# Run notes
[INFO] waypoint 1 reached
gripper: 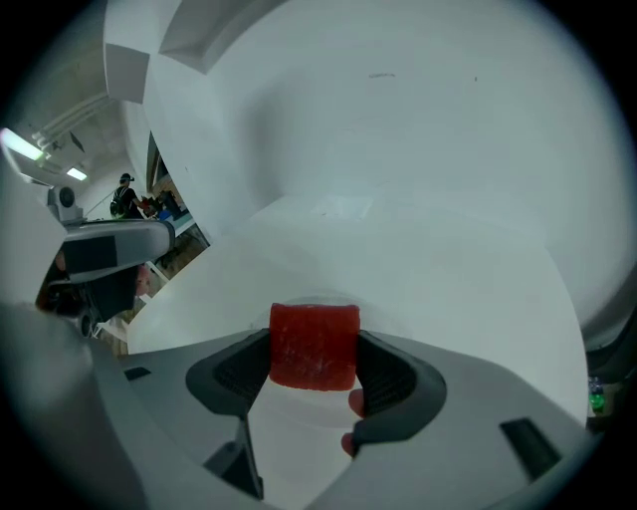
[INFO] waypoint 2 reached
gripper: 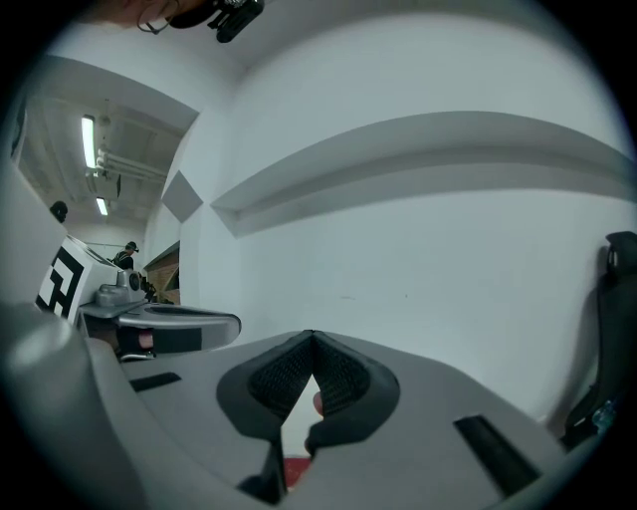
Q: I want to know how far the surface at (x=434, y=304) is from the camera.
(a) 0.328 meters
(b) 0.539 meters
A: (a)
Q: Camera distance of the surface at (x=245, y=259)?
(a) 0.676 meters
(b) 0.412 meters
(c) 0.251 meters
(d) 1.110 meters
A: (a)
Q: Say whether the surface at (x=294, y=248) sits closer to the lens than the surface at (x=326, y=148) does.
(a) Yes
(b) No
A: (b)
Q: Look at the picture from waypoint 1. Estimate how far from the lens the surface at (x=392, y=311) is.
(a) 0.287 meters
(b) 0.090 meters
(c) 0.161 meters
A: (c)
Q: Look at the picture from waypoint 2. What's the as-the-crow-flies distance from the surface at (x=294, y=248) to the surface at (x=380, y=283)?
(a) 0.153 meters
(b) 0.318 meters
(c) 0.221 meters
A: (b)
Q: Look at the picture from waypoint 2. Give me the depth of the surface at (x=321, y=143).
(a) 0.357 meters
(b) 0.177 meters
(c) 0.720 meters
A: (a)
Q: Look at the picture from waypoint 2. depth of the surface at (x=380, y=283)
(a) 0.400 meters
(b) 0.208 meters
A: (a)
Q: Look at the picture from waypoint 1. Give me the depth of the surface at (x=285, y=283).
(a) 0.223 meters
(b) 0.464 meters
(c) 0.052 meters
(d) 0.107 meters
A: (a)
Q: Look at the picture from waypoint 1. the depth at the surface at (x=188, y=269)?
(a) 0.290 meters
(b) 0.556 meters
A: (a)
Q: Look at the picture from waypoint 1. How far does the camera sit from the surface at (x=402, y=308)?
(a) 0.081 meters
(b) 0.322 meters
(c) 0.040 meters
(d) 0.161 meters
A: (d)
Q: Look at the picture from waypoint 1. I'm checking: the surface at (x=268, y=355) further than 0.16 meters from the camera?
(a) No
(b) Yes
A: (a)
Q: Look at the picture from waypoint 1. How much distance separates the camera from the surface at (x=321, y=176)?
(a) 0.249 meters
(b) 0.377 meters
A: (b)
